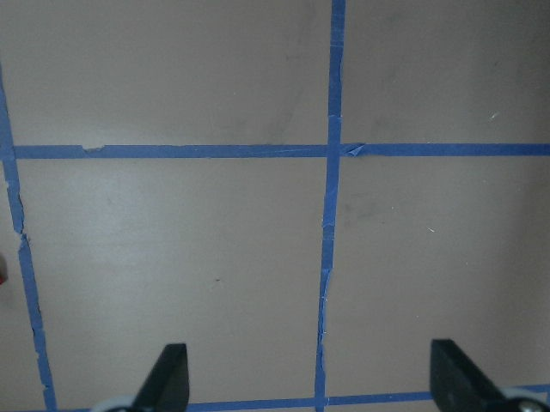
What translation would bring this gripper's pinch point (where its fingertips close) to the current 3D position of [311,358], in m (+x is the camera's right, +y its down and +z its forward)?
(0.020, 0.079, 0.200)

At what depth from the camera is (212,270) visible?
0.33m

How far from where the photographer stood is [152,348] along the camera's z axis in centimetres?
34.4

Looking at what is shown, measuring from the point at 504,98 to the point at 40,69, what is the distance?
0.34 m

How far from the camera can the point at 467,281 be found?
350mm

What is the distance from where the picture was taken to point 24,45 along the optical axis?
0.892ft

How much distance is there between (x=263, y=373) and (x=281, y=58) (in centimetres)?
26.9

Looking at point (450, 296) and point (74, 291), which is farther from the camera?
point (450, 296)

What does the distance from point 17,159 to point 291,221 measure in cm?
21.0

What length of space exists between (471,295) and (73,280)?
13.37 inches

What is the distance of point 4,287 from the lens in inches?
12.52

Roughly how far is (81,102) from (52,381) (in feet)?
0.79

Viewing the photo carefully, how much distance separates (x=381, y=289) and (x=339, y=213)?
8.1 cm

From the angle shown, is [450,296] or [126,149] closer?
[126,149]

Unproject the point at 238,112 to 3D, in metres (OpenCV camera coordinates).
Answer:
(-0.028, -0.070, 0.295)

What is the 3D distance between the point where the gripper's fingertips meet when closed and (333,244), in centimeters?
17.6

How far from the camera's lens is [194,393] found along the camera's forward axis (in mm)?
361

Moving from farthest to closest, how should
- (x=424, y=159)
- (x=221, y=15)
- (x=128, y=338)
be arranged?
(x=128, y=338)
(x=424, y=159)
(x=221, y=15)

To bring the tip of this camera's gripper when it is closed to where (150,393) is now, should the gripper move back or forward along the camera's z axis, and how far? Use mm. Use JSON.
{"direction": "back", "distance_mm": 49}

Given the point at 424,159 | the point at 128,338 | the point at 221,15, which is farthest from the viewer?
the point at 128,338

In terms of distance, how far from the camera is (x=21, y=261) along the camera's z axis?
313 mm

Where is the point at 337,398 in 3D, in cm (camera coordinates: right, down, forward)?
(5.7, 18.0, 37.5)

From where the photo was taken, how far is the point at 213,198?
31.2 centimetres

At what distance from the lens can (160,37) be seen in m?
0.28

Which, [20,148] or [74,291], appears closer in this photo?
[20,148]

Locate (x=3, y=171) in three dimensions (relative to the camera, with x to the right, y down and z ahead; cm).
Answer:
(-20.1, -2.7, 29.3)

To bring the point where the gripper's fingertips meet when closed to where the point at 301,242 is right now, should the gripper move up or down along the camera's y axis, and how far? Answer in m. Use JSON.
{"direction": "up", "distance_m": 0.029}
